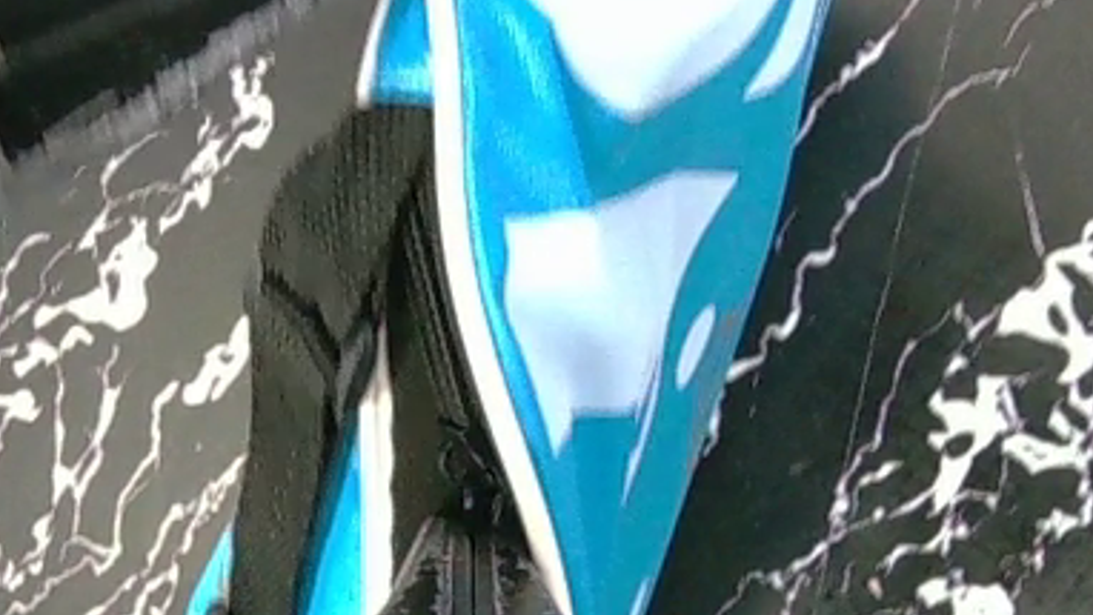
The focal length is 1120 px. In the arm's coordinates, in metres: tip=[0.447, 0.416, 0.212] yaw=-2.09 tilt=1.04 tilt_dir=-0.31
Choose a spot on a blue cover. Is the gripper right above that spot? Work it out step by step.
Blue cover: at (605, 38)
Going straight down, the gripper lands at: (712, 555)
Offset right in the picture ≈ 0.023 m (measured parallel to the ground, though from here the point appears left of the landing spot)
Offset up in the picture ≈ 0.058 m
Picture right, in the arm's axes = (cos(yaw), sin(yaw)) = (cos(-2.09), sin(-2.09)) = (-0.496, -0.868)
Picture up, in the arm's axes = (-sin(yaw), cos(yaw)) = (0.868, -0.496)
Move = offset right * picture right + offset up * picture up = 0.023 * (-0.496, -0.868) + 0.058 * (0.868, -0.496) = (0.039, -0.049) m
Goal = tip + move = (0.447, 0.416) + (0.039, -0.049) = (0.486, 0.367) m
Length of the move = sqrt(0.039^2 + (-0.049)^2) = 0.063 m
Lined up (within 0.02 m)? 0.063 >= 0.02, so no
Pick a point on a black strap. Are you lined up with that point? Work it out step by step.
Black strap: at (339, 210)
Going straight down, the gripper lands at: (712, 555)
Offset right in the picture ≈ -0.006 m
Offset up in the picture ≈ 0.039 m
Picture right, in the arm's axes = (cos(yaw), sin(yaw)) = (cos(-2.09), sin(-2.09)) = (-0.496, -0.868)
Picture up, in the arm's axes = (-sin(yaw), cos(yaw)) = (0.868, -0.496)
Move = offset right * picture right + offset up * picture up = -0.006 * (-0.496, -0.868) + 0.039 * (0.868, -0.496) = (0.037, -0.014) m
Goal = tip + move = (0.447, 0.416) + (0.037, -0.014) = (0.484, 0.402) m
Length of the move = sqrt(0.037^2 + (-0.014)^2) = 0.040 m
Lined up (within 0.02 m)? 0.040 >= 0.02, so no
